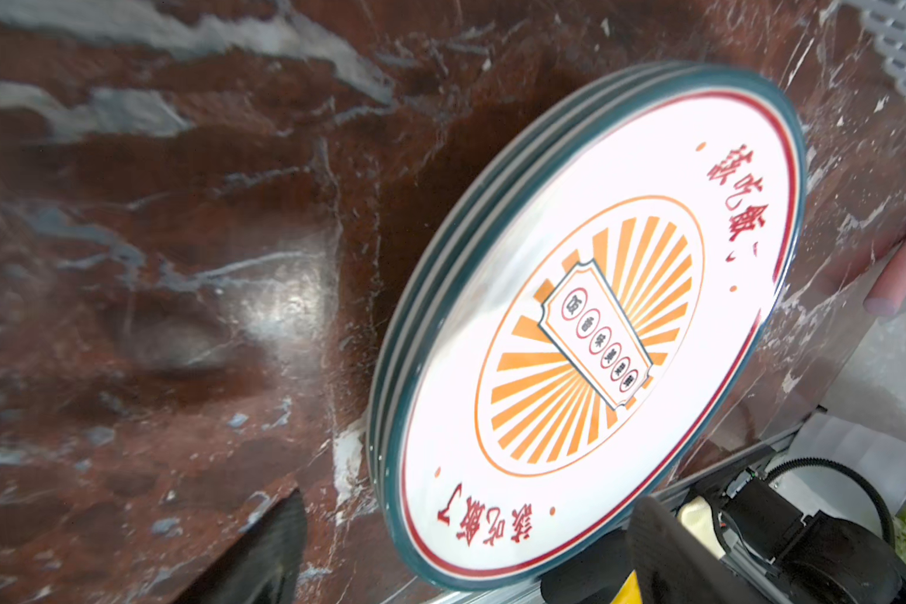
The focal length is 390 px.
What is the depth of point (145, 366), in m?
0.096
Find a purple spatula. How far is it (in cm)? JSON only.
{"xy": [883, 295], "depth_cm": 39.3}
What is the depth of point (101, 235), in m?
0.081
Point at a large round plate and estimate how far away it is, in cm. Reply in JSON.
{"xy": [634, 242], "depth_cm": 14.4}
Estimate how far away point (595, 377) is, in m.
0.170
